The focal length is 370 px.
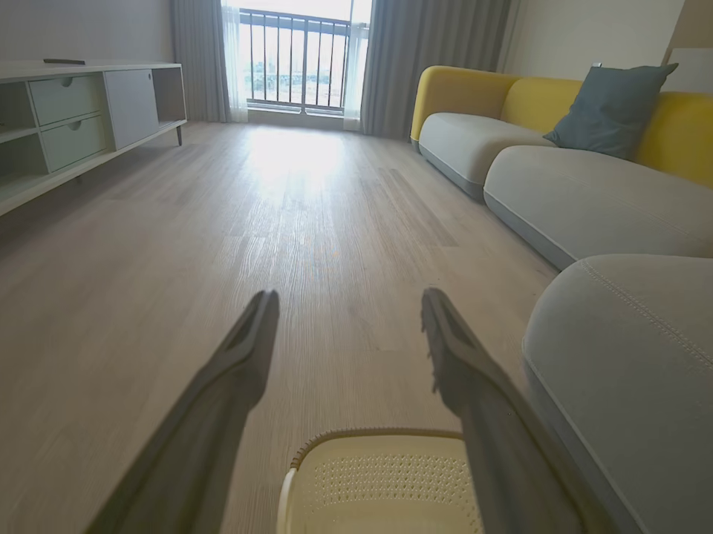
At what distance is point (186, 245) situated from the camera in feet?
4.001

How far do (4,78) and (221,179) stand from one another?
0.976 meters

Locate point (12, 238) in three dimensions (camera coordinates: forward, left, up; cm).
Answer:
(115.0, 111.8, 9.2)

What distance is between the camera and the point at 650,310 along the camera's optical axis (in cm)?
49.4

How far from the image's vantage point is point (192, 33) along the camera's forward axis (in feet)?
9.139

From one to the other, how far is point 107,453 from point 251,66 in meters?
3.307

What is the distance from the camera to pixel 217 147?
239.4 cm

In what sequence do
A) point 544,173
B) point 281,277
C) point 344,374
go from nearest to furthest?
point 344,374
point 281,277
point 544,173

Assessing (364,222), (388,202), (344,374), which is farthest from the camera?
(388,202)

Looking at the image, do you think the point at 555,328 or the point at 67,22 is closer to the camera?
the point at 555,328

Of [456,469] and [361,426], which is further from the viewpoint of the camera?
[361,426]

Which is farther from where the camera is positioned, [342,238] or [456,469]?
[342,238]

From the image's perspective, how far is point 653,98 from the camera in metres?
1.449

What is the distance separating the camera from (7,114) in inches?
39.47

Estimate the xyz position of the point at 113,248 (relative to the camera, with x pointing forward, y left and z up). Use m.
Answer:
(1.150, 0.773, 0.058)

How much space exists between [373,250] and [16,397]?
39.22 inches

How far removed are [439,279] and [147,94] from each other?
63.88 inches

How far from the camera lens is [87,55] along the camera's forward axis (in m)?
1.716

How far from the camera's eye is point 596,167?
50.40 inches

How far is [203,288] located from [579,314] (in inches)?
35.20

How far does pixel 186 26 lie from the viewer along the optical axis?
9.020 feet

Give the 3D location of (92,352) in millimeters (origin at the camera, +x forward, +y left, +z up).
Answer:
(777, 566, -184)

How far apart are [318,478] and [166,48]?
10.619ft
